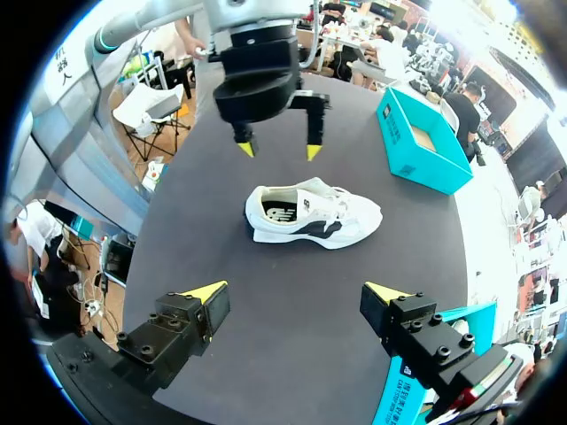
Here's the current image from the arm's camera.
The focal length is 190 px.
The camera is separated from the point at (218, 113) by 53 cm.
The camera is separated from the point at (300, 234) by 35 cm.
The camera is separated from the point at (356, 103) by 66 cm.
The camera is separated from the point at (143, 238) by 34 cm.
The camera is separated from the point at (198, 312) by 7 cm.
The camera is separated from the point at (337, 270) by 38 cm.
